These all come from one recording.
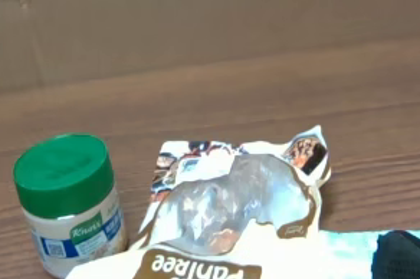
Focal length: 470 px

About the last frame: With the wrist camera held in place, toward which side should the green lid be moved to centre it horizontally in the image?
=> right
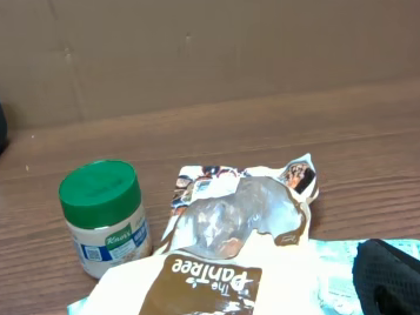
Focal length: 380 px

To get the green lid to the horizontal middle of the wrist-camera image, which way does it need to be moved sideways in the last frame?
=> right
